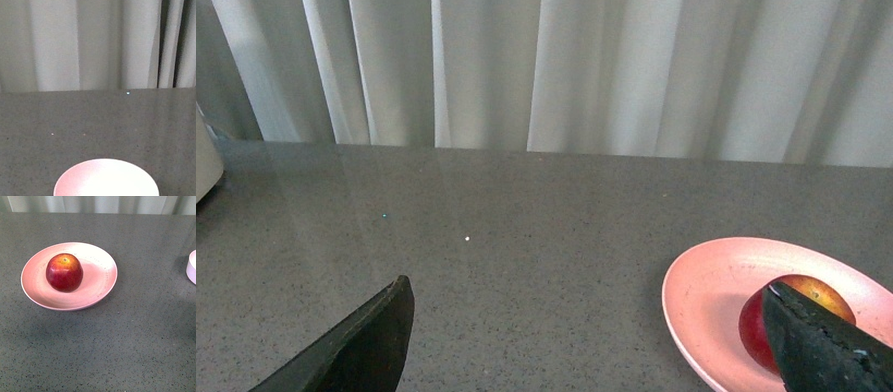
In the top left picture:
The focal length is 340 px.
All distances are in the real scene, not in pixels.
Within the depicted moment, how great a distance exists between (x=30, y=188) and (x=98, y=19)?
362 millimetres

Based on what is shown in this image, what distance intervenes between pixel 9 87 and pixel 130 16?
0.30 meters

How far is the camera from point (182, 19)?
66.7 cm

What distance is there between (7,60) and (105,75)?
0.21 m

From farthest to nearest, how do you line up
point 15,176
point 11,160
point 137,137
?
1. point 137,137
2. point 11,160
3. point 15,176

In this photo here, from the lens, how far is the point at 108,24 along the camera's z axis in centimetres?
68.1

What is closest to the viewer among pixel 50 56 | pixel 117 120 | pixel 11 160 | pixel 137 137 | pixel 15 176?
pixel 15 176

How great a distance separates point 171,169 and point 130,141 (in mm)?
93

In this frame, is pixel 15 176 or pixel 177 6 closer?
pixel 15 176

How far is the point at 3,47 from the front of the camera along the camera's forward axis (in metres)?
0.71

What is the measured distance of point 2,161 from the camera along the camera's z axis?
1.629 ft

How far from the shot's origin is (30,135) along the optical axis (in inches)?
22.33

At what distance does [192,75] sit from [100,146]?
0.29m

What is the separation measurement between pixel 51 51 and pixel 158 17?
214 mm

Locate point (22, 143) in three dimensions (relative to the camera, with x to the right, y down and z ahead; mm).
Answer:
(-123, 74, 545)

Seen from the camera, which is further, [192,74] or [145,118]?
[192,74]

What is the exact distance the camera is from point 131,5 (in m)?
0.65

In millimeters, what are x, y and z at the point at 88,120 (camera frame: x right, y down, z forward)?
(-17, 41, 621)

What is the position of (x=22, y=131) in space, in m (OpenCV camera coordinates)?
(-0.131, 0.058, 0.579)

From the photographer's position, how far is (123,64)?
2.379ft

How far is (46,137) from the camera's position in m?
0.56

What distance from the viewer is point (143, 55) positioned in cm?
68.8

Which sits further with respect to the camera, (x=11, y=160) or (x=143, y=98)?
(x=143, y=98)
